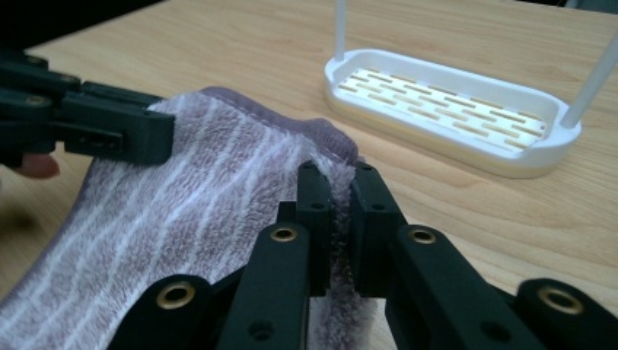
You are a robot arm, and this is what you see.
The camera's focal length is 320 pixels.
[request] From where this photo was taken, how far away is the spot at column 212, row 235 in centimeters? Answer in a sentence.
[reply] Its depth is about 10.9 centimetres.
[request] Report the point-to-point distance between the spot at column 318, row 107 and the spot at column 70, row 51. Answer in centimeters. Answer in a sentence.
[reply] I'd say 31.0 centimetres.
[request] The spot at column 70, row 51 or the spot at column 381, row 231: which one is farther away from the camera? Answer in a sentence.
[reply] That would be the spot at column 70, row 51.
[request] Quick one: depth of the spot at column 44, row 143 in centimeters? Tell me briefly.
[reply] 11.5 centimetres from the camera.
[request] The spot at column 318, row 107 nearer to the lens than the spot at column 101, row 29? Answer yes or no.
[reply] Yes
